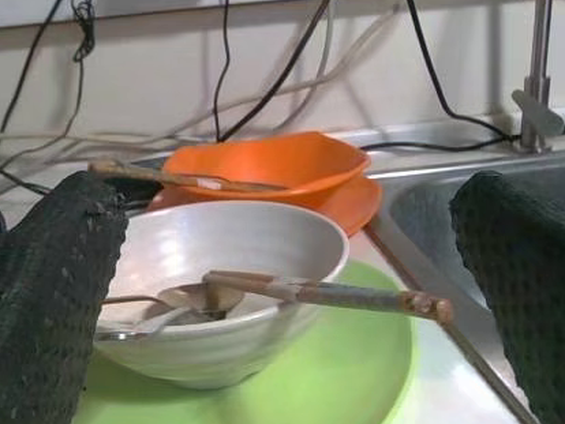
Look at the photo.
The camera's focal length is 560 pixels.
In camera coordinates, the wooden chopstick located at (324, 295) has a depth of two hundred ten millimetres.
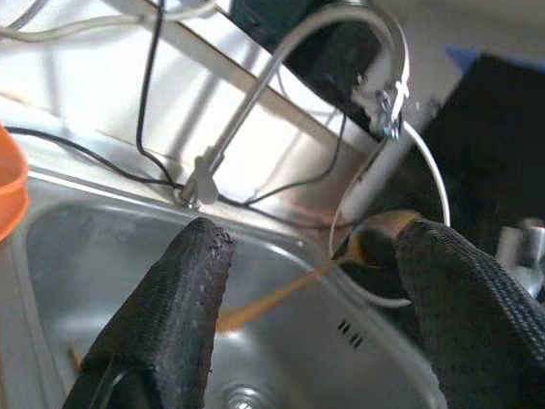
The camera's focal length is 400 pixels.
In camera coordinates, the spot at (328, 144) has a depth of seven hundred fifty-four millimetres.
